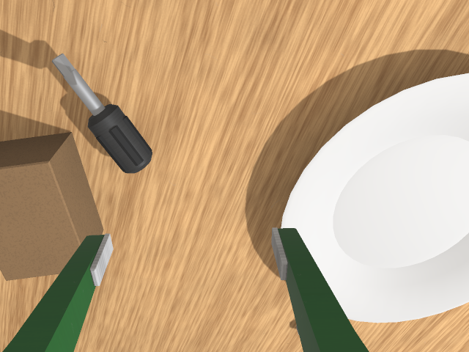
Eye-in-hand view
**how much to nudge the hand left or right for the screwdriver
Report lengths in cm. Answer in JSON. Positive means right.**
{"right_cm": -4.9}

**Does the end effector have to travel left to line up with the plate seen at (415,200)? Answer in JSON.**
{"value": false}

**In the gripper frame, what's the up/down move from the current aim to the screwdriver, in cm? Answer in JSON. Positive means down.**
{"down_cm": -1.8}

